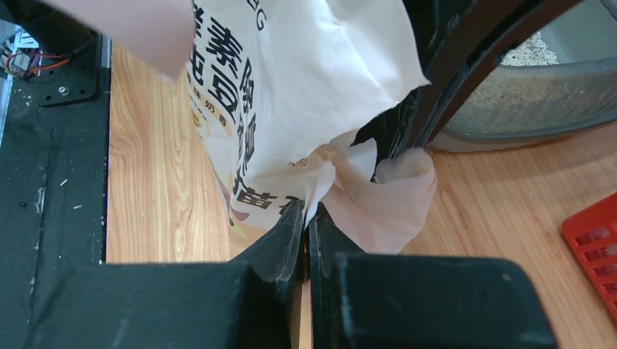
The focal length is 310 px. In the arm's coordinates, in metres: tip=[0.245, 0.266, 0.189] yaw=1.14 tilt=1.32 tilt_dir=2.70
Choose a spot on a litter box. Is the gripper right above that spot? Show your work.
Litter box: pixel (545, 97)
Going straight down, the gripper lands at: (292, 210)
Error right in the image ≈ 0.207 m
Error up in the image ≈ 0.119 m
Image right, in the arm's axes = (cos(yaw), sin(yaw)) = (cos(1.14), sin(1.14)) = (0.418, 0.909)
Image up, in the arm's axes = (-sin(yaw), cos(yaw)) = (-0.909, 0.418)
Move = error right × image right + error up × image up = 0.207 × (0.418, 0.909) + 0.119 × (-0.909, 0.418) = (-0.022, 0.238) m
Target = tip + move = (0.245, 0.266) + (-0.022, 0.238) = (0.223, 0.504) m
Distance to move = √((-0.022)² + 0.238²) = 0.239 m
Lined up (within 0.02 m)? 0.239 ≥ 0.02, so no
